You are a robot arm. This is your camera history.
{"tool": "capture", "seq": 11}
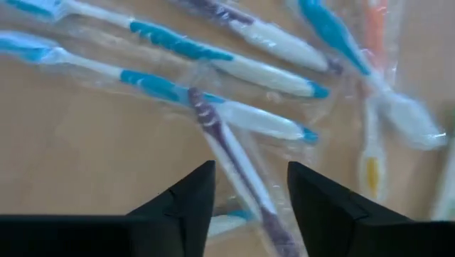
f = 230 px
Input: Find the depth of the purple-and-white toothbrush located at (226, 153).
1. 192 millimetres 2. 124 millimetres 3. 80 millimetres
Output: 2. 124 millimetres
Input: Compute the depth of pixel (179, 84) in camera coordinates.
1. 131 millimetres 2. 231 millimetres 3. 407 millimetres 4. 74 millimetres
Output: 1. 131 millimetres
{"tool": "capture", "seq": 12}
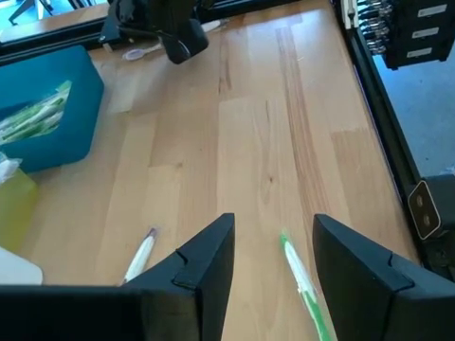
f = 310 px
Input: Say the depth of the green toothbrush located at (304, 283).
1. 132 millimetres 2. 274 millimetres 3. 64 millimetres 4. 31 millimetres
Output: 2. 274 millimetres
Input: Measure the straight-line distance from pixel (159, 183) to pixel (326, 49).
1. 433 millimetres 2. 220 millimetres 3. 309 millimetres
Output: 3. 309 millimetres
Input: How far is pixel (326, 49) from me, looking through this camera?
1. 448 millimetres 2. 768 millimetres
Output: 1. 448 millimetres
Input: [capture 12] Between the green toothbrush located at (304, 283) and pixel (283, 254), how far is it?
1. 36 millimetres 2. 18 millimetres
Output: 1. 36 millimetres
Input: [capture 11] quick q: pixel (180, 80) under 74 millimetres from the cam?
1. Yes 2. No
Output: 2. No
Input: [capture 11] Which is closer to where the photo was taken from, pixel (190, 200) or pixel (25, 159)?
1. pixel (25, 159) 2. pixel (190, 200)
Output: 2. pixel (190, 200)
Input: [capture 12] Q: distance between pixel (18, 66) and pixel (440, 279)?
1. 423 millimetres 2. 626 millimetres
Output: 2. 626 millimetres
